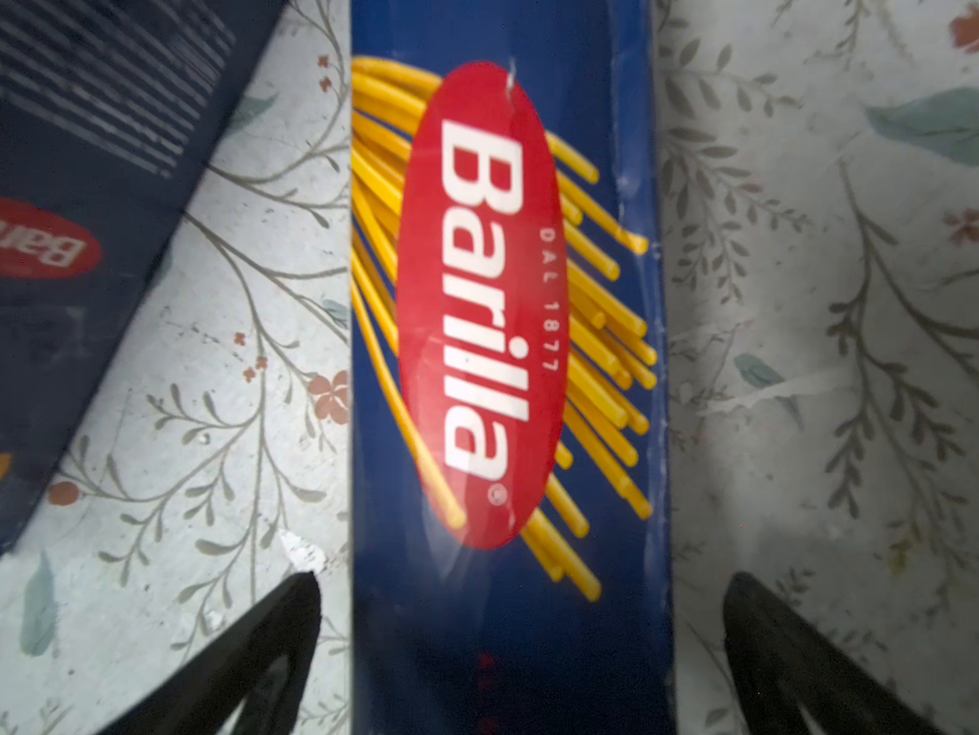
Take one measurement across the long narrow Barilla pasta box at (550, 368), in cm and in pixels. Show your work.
Physical size ~ 6.1 cm
Opposite edges: (353, 370), (665, 367)
Size in the image = sqrt((665 - 353)**2 + (370 - 367)**2) = 312 px
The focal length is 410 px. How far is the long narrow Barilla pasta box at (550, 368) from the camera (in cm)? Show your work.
Distance = focal length * physical size / size in the image = 410 * 6.1 / 312 = 8.0 cm
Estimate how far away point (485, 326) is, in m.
0.077
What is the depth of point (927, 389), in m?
0.108
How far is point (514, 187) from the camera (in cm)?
7.9
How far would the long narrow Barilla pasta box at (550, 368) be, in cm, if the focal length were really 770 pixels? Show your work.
Distance = focal length * physical size / size in the image = 770 * 6.1 / 312 = 15.1 cm
